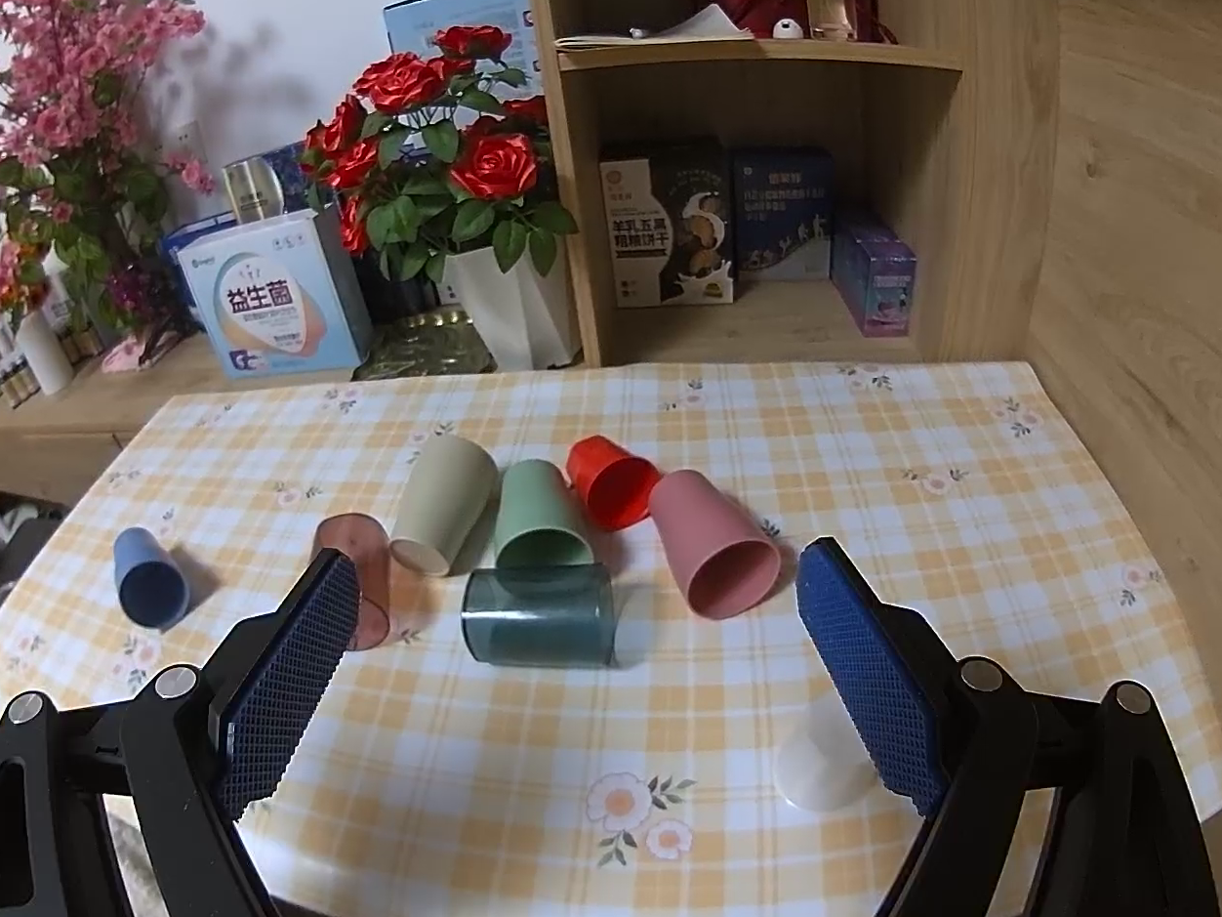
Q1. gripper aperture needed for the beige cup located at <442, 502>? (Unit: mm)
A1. 69 mm

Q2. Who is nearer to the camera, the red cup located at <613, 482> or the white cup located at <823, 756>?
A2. the white cup

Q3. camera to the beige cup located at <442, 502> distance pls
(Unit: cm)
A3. 46.7 cm

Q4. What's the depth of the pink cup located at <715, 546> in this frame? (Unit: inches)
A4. 14.6 in

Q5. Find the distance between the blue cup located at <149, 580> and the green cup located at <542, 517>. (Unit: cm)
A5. 39.4 cm

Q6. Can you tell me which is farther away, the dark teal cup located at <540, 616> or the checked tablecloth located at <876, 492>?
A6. the checked tablecloth

